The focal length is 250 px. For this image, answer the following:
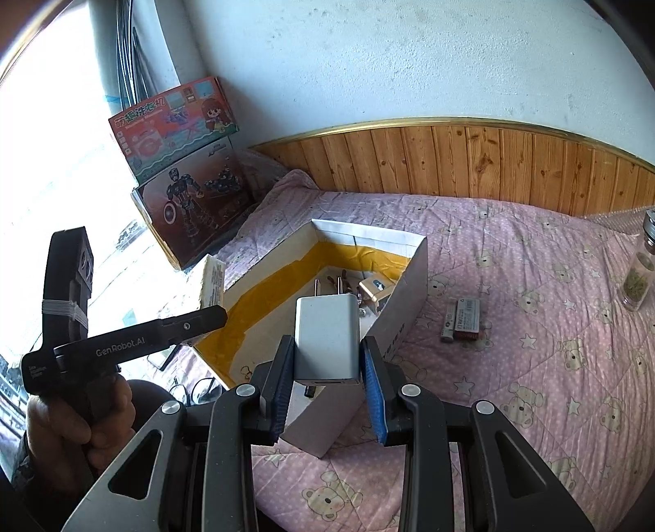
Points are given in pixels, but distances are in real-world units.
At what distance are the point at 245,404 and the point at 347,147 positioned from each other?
0.796 metres

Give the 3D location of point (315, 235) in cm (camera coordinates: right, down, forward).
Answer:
(-2.2, -8.1, 47.9)

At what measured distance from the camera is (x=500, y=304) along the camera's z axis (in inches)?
13.46

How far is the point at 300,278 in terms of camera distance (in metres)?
0.476

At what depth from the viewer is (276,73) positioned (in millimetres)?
634

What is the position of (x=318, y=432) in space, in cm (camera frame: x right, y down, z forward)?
(-0.9, 15.8, 22.2)

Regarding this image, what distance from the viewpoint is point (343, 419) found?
0.263 metres

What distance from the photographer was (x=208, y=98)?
0.733 meters

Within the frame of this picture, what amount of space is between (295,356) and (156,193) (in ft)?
2.643

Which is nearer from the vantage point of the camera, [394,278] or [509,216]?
[394,278]

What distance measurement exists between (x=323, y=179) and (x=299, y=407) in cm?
76.2

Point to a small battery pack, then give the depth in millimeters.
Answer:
(463, 319), 330 millimeters

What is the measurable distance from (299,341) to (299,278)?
0.361m

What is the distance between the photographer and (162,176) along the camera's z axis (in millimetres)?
644

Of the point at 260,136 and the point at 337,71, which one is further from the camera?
the point at 260,136

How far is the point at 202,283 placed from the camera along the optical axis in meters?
0.201

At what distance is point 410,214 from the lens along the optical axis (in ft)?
2.030

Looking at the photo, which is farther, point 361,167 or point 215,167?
point 215,167

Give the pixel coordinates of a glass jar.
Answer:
(640, 266)

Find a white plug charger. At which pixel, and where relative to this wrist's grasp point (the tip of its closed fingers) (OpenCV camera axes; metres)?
[327,334], offset (-0.001, -0.010, -0.016)
